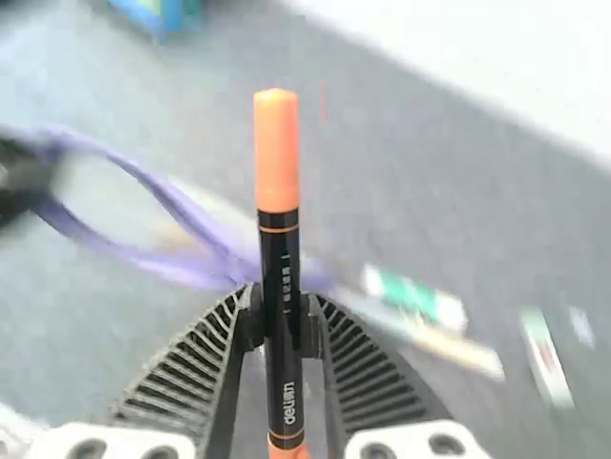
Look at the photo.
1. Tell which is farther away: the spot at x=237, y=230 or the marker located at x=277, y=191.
spot at x=237, y=230
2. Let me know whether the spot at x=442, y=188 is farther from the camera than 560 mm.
nope
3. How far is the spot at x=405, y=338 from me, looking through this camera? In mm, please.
351
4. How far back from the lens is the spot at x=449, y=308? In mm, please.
362
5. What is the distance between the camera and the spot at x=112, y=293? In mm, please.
392
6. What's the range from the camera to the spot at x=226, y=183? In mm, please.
454
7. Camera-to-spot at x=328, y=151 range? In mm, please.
470
